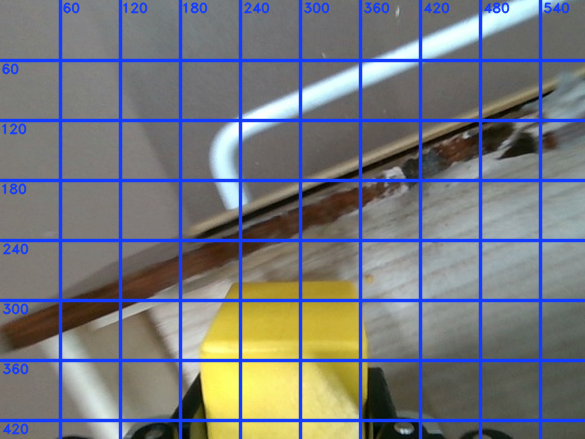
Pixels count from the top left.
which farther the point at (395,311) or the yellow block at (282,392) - The point at (395,311)
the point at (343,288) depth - 0.159 m
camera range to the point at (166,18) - 0.283 m
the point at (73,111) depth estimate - 0.299 m
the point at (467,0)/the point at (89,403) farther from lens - The point at (467,0)
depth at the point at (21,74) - 0.295 m
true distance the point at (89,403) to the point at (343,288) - 0.106 m
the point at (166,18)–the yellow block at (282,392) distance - 0.250 m
